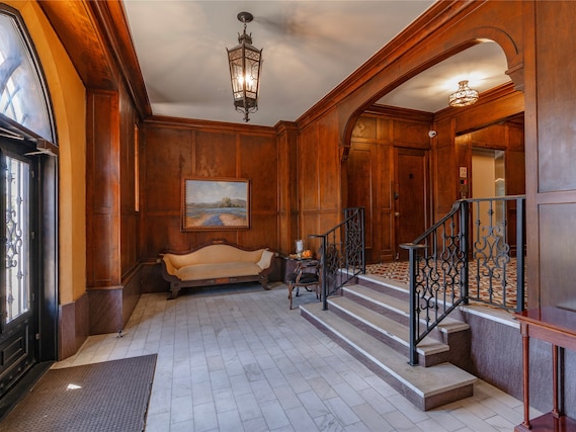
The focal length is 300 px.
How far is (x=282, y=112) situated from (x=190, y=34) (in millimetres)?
2619

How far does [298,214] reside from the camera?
643 centimetres

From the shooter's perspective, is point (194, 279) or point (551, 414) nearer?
point (551, 414)

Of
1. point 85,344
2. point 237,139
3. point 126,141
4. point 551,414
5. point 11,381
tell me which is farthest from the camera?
point 237,139

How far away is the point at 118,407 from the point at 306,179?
184 inches

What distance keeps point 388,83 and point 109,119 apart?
11.4ft

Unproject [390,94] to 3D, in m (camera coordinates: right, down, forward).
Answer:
(1.63, -1.93, 4.73)

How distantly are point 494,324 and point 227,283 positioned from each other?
170 inches

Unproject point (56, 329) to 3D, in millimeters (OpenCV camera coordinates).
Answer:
(-2343, 1147, 3079)

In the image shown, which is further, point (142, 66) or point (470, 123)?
point (470, 123)

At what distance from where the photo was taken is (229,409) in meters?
2.26

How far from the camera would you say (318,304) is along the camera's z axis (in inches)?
172

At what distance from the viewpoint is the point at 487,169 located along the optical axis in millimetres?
5883

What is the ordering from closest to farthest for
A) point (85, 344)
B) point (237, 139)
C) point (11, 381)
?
point (11, 381), point (85, 344), point (237, 139)

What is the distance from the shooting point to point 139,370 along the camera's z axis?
282cm

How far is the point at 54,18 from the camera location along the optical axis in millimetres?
2618

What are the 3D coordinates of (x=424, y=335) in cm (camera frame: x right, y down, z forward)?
(117, 102, 254)

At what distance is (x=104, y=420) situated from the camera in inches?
84.6

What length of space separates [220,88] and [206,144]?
188 cm

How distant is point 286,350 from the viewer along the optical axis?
3195 millimetres

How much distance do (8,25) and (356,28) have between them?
3015 mm

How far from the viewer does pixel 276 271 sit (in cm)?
648

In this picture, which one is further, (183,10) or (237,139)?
(237,139)
